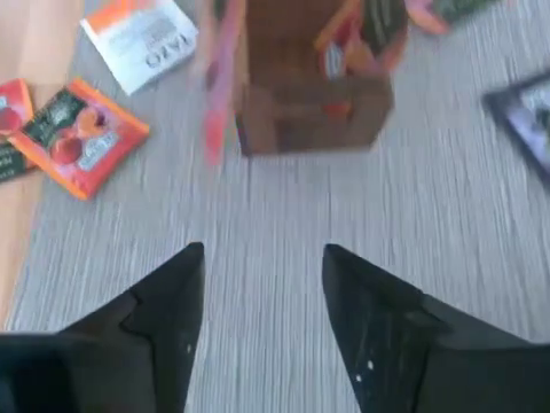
If the robot's rightward approach in the camera view was meant to end in line with the red-orange tea sachet at column 83, row 133, which error did it make, overshot or stopped short?
[A] stopped short [B] overshot
=> B
To keep clear of the red-orange tea sachet at column 83, row 133, which way should the gripper head, right or left, from the camera's view?
[A] right [B] left
=> A
Is the dark sachet at column 543, row 108 neither right of the centre nor in the exact middle of the photo?
[A] no [B] yes
=> A
